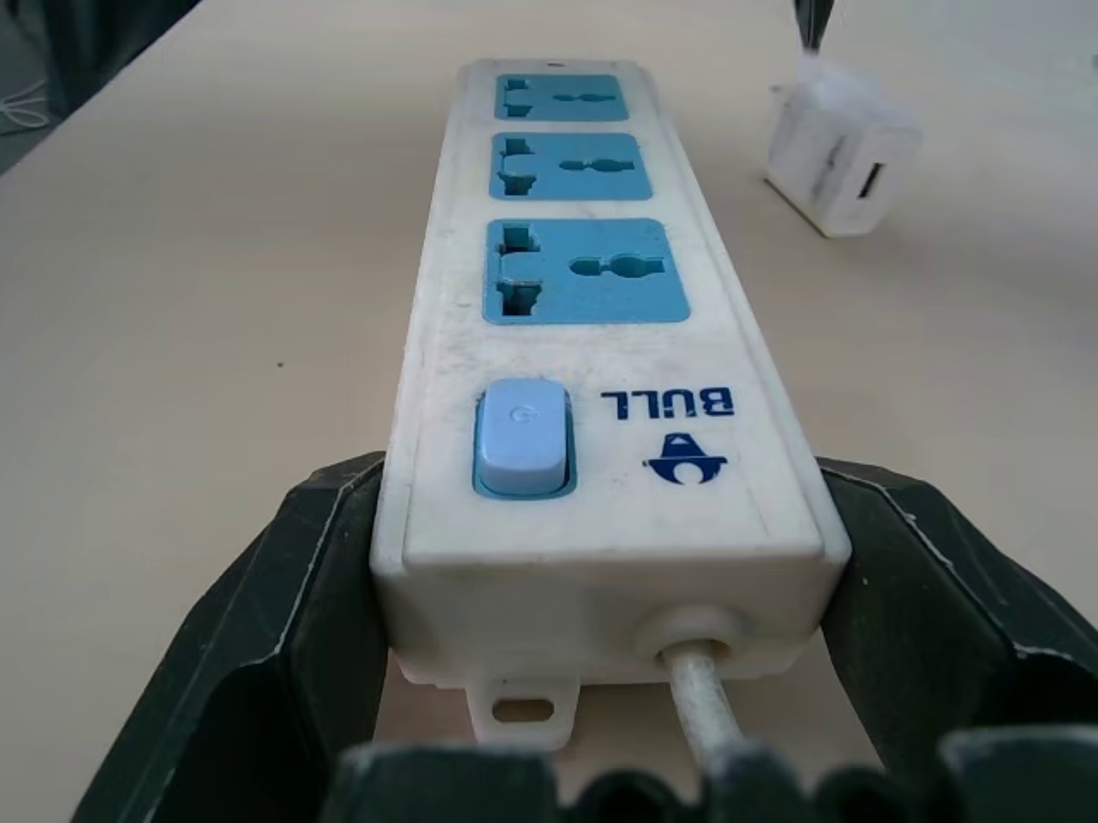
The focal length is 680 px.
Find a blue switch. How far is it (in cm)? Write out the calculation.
Pixel: (524, 412)
Edges: (476, 438), (567, 438)
Span in the image = 567 - 476 = 91 px
Real span ~ 1.0 cm
Depth = focal length * real span / span in the image = 680 * 1.0 / 91 = 7.5 cm
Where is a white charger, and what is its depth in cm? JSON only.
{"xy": [844, 146], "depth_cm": 19.2}
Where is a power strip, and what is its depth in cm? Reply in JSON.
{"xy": [604, 492], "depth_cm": 7.8}
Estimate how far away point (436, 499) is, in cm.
7.7
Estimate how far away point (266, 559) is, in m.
0.066
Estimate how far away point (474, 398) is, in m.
0.088
